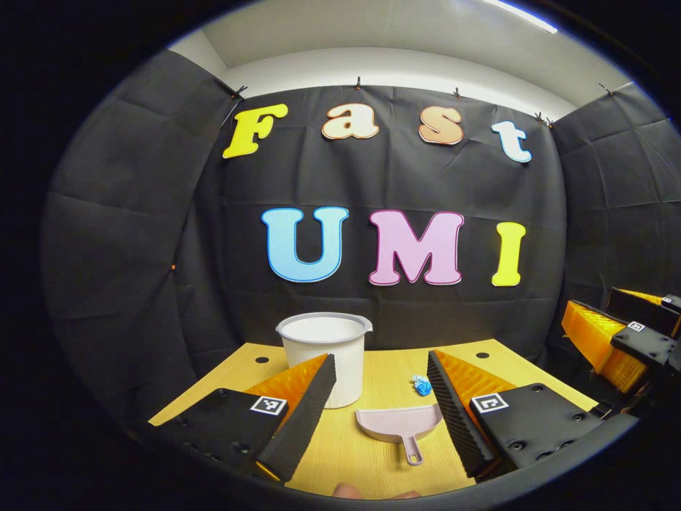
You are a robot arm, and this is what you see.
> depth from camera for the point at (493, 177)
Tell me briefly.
I'd say 69.8 centimetres.
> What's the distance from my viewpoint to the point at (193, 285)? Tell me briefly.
Looks like 81.4 centimetres.
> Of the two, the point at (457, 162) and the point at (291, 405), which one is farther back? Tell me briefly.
Probably the point at (457, 162).
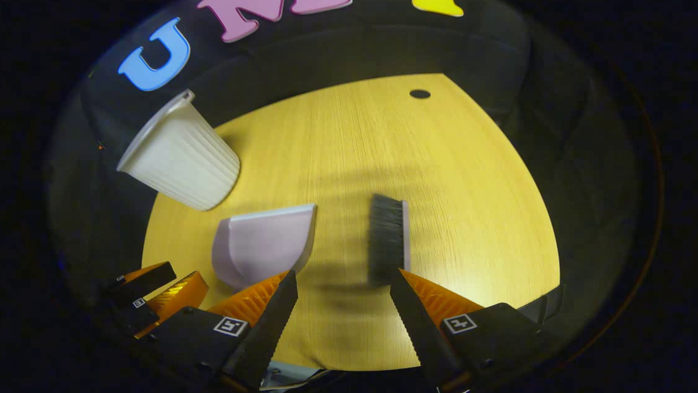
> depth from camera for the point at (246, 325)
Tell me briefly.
I'd say 6.7 centimetres.
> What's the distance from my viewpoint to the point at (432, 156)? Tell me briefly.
Looks like 31.1 centimetres.
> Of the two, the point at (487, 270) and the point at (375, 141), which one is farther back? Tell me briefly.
Probably the point at (375, 141).
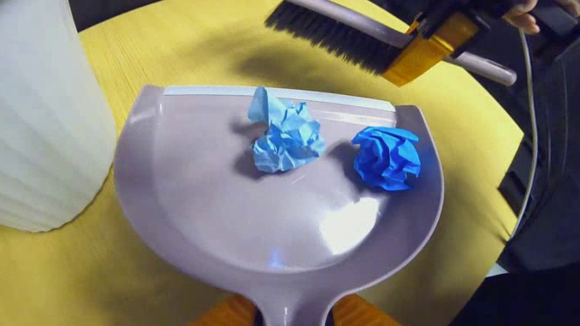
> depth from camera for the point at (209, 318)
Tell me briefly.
I'd say 8.9 centimetres.
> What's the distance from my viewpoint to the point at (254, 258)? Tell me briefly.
Looks like 13.1 centimetres.
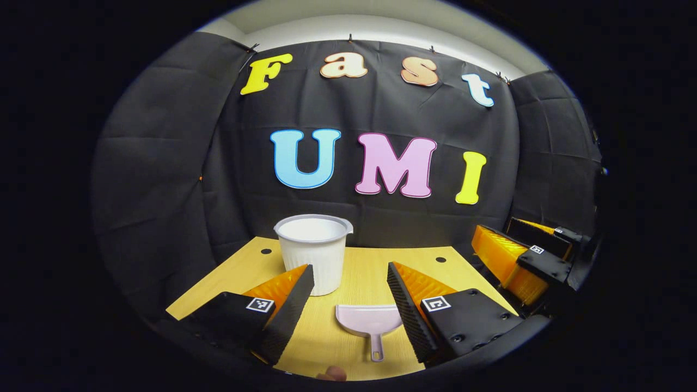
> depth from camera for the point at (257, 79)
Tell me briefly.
I'd say 41.9 centimetres.
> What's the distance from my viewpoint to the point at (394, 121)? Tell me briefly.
Looks like 45.8 centimetres.
